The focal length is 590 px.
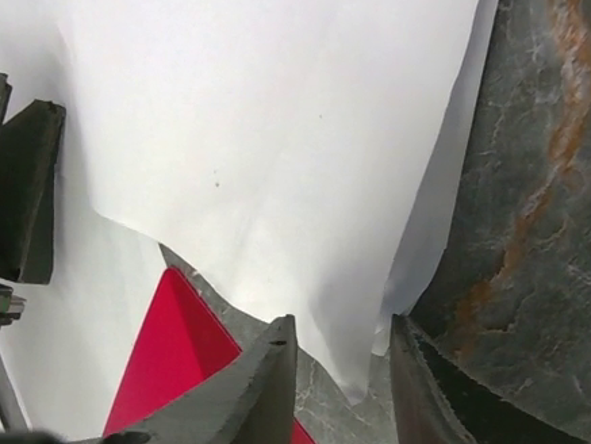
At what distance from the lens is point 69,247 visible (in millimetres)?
282

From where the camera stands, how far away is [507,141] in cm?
12.2

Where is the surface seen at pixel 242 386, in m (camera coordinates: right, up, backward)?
(-0.009, -0.027, -0.096)

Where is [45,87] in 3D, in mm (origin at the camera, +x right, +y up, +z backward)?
(-108, 58, -270)

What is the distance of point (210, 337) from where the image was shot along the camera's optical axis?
21.2cm

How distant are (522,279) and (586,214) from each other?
0.78 inches

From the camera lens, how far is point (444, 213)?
0.443 ft

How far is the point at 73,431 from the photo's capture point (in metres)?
0.32

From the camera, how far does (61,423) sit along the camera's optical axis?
327mm

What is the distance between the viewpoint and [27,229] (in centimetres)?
26.2

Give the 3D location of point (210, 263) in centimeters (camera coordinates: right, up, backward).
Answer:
(-2.9, -1.4, -20.4)

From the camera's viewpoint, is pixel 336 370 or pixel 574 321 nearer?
pixel 574 321

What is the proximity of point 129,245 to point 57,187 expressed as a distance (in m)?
0.06

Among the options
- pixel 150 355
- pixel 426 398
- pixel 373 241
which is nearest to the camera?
pixel 426 398

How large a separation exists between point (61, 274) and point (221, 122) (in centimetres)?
15.1

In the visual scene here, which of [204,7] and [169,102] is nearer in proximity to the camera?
[204,7]

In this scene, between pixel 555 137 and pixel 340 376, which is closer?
pixel 555 137

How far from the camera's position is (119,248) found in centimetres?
24.8

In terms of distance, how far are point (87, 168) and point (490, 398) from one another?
210mm

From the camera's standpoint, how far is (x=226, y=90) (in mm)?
184

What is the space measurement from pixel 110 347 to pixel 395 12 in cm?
20.0

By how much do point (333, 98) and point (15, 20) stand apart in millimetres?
193

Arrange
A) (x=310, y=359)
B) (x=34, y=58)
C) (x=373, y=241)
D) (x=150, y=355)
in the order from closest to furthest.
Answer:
(x=373, y=241), (x=310, y=359), (x=150, y=355), (x=34, y=58)
